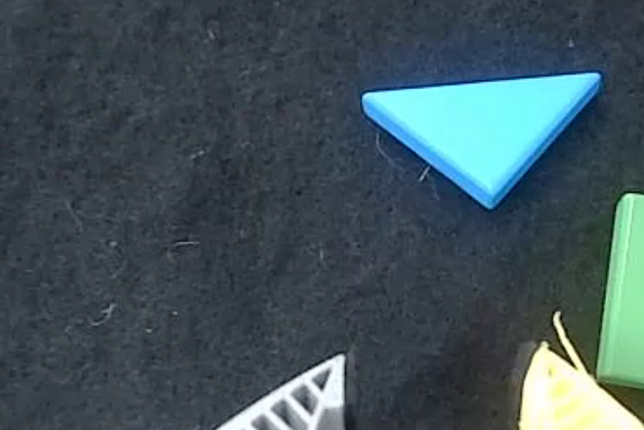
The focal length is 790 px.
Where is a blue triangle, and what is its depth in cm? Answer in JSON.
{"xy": [489, 124], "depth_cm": 15.6}
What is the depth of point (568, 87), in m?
0.157
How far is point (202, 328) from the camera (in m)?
0.158
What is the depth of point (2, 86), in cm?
17.6
